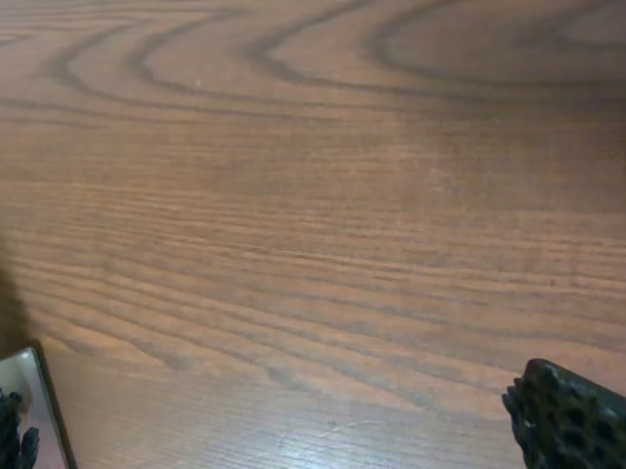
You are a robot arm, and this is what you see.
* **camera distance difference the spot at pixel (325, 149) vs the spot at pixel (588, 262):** 0.049 metres
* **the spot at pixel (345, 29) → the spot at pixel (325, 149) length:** 0.093 metres
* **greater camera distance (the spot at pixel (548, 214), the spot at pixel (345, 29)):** The spot at pixel (345, 29)
